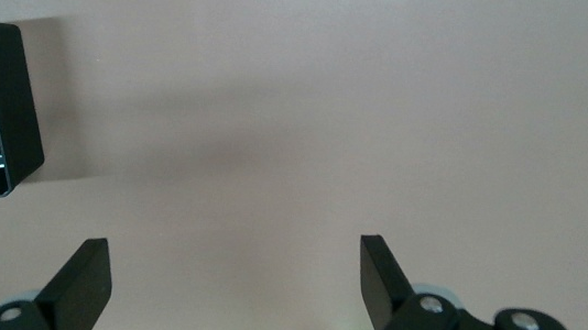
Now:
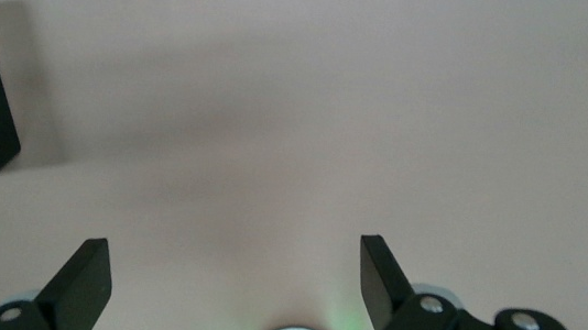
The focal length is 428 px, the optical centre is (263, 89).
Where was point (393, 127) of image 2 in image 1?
[408, 153]
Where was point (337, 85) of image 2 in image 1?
[353, 110]
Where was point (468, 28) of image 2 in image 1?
[483, 58]
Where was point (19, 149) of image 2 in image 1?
[43, 158]
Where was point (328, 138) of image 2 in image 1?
[343, 162]
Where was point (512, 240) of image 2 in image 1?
[529, 276]
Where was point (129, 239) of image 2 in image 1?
[142, 255]
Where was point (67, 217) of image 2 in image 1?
[84, 230]
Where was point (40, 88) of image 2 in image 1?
[68, 102]
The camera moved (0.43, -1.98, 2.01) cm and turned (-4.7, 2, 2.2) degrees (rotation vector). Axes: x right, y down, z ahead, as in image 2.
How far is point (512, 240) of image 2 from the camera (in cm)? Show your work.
In image 1: (529, 276)
Lens distortion: small
Corrected for the turn = (529, 276) rotated by (4.7, -2, -2.2) degrees = (507, 223)
Parallax in y = 223 − 240 = -17 px
Pixels from centre = 223 − 89 = 134 px
Depth = (focal length × move down − pixels from centre × move ahead) / parallax = (428 × (-1.98) − 134 × 2.01) / (-17) = (-847.44 − 269.34) / (-17) = -1116.78 / (-17) = 65.7 cm
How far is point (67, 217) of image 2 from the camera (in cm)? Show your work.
In image 1: (84, 230)
Lens distortion: small
Corrected for the turn = (84, 230) rotated by (4.7, -2, -2.2) degrees = (76, 201)
Parallax in y = 201 − 217 = -16 px
Pixels from centre = 201 − 89 = 112 px
Depth = (focal length × move down − pixels from centre × move ahead) / parallax = (428 × (-1.98) − 112 × 2.01) / (-16) = (-847.44 − 225.12) / (-16) = -1072.56 / (-16) = 67.0 cm
